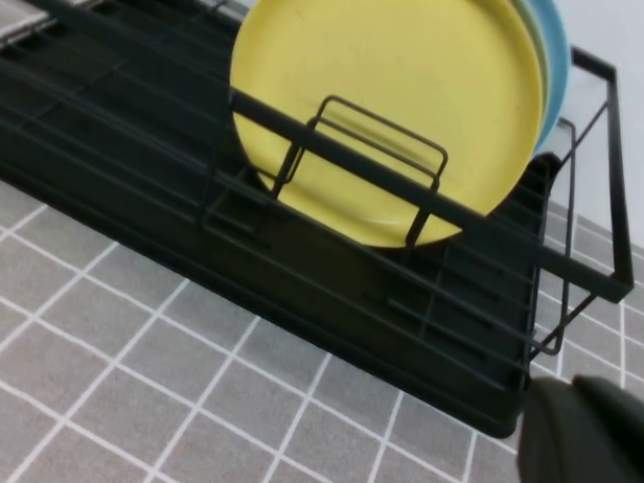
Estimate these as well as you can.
checking depth order, the point at [344, 178] or the point at [440, 436] nearer the camera?
point at [440, 436]
Camera distance of the point at [7, 347] (inches)?
12.3
Find the distance between the point at [606, 313] and the camera. Report lengths in inches.
19.3
Who's closer to the camera, the point at [91, 394] or the point at [633, 328]?
point at [91, 394]
Estimate the camera's range to the point at [307, 199]. Report lengths in inches.
17.1
Calculate the distance from the point at [307, 199] to the point at [606, 313]. Report lengths in inches.
9.8
How far apart, point to point, are the point at [440, 436] and the point at [344, 178] (inches)?
7.0
